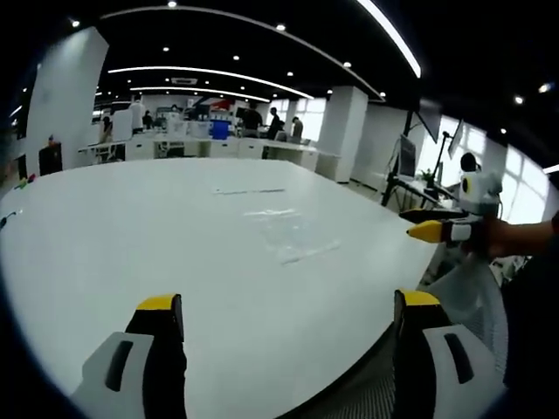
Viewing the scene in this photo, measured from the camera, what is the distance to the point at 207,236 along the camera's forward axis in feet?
1.22

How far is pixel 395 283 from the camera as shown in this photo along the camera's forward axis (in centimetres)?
32.8

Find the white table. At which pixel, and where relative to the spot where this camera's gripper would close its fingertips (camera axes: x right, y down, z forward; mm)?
(131, 236), offset (-331, 5, 173)

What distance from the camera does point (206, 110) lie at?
514.8 cm

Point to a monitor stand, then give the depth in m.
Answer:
(390, 182), 0.955 m

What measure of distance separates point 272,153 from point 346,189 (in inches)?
122.28

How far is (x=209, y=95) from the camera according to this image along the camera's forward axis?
5.47 metres

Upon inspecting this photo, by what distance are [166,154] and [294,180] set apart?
399.6cm

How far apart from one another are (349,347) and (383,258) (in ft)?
0.92

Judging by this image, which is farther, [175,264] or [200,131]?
[200,131]

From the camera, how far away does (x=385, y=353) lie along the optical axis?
0.18m

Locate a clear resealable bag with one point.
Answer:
(288, 229)

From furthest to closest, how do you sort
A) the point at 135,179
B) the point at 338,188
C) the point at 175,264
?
the point at 338,188 > the point at 135,179 > the point at 175,264

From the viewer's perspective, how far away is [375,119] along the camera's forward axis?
4.45 metres

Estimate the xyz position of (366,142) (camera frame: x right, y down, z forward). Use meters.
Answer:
(2.379, -1.978, 4.768)

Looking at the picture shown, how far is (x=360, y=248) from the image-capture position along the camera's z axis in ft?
1.45

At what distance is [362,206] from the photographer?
0.76m

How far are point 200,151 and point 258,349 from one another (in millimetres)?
3117

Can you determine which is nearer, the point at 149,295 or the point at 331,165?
the point at 149,295

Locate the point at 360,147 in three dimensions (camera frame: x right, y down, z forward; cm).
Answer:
(223.4, -187.8, 493.0)

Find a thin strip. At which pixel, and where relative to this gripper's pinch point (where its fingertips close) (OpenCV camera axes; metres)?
(249, 190), offset (-0.127, -0.123, 0.543)
